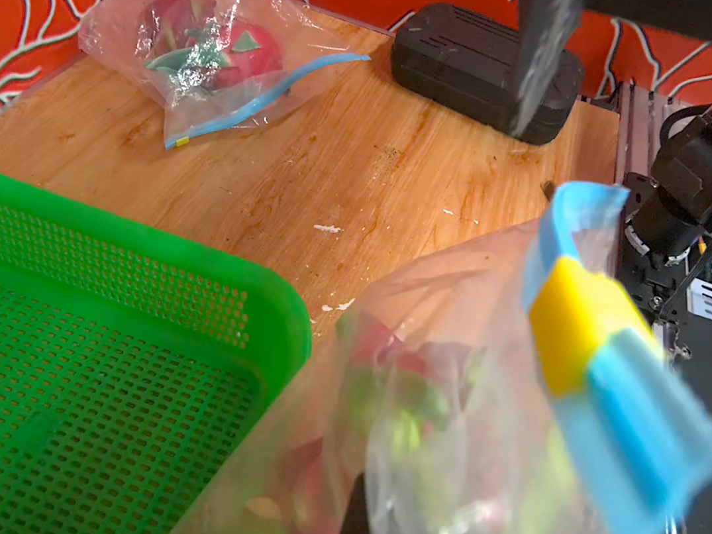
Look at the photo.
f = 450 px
Should the jaws be shifted right to match up with the green basket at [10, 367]?
Nope.
Along the gripper's pointing direction, would the green basket lie beyond a 10cm advance?
Yep.
